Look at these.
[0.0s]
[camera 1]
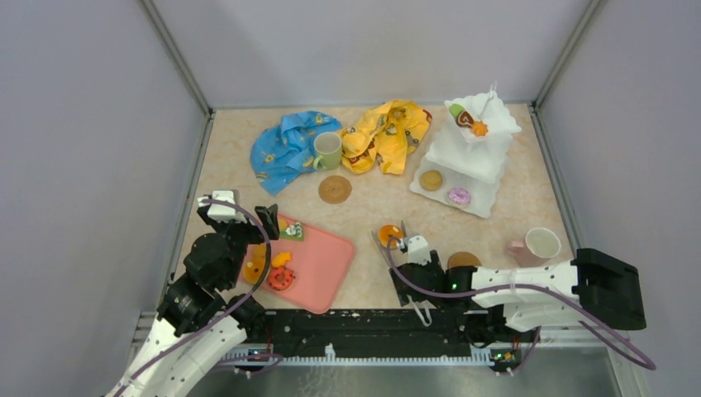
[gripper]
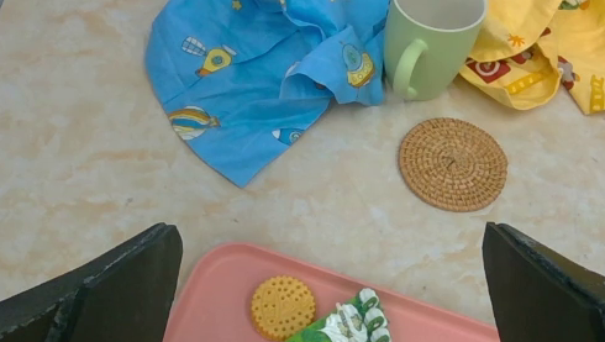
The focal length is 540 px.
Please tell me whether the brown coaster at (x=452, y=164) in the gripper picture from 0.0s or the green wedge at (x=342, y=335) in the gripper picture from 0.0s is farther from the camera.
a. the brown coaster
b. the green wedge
a.
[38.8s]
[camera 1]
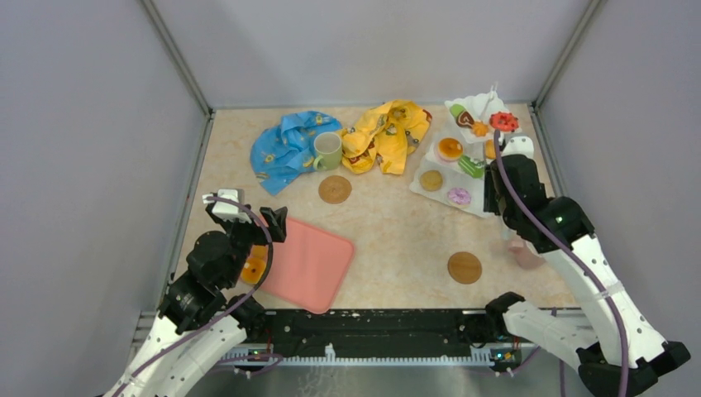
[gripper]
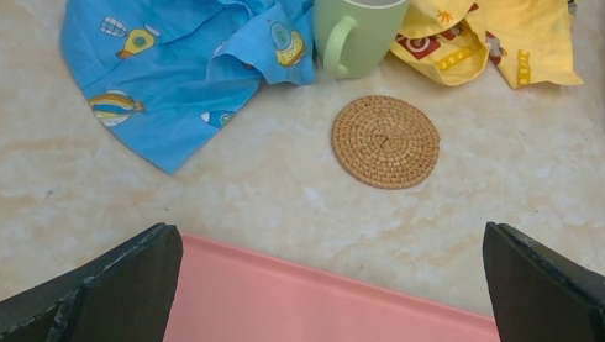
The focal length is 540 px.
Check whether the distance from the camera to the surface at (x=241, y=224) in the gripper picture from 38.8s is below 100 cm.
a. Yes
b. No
a.
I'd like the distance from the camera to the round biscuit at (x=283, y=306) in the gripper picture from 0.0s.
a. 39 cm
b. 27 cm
a.
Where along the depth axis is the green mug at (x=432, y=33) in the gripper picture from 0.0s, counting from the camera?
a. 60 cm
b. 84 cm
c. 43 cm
c.
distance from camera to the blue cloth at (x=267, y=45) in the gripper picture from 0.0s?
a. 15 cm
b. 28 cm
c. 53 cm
c.
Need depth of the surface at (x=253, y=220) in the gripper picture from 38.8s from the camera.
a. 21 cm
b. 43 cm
b.
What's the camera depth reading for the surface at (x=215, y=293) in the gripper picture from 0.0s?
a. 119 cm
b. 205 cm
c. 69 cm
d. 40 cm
d.
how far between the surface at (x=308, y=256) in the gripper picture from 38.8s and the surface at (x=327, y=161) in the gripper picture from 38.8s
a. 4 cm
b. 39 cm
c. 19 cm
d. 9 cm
d.
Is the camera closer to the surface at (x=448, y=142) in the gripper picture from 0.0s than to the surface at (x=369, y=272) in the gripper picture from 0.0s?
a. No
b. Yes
a.
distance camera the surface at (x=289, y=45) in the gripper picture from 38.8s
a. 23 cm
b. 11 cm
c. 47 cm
c.
